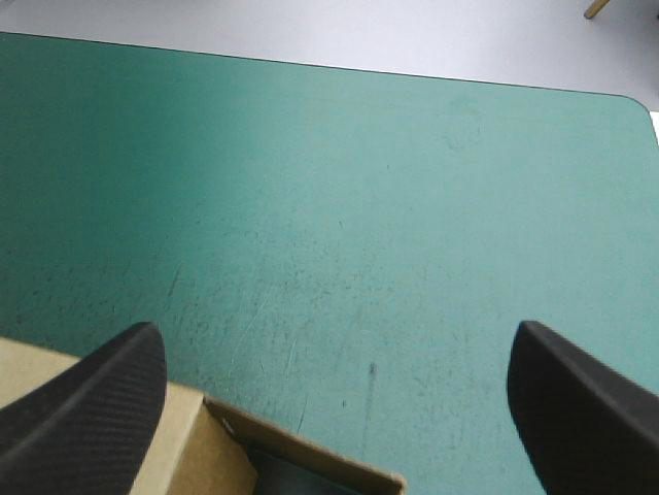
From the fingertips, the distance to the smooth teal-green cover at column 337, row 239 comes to thirty-nine centimetres.
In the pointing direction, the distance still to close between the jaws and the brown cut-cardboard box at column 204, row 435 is ten centimetres.
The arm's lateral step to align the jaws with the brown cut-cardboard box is seven centimetres to the left.
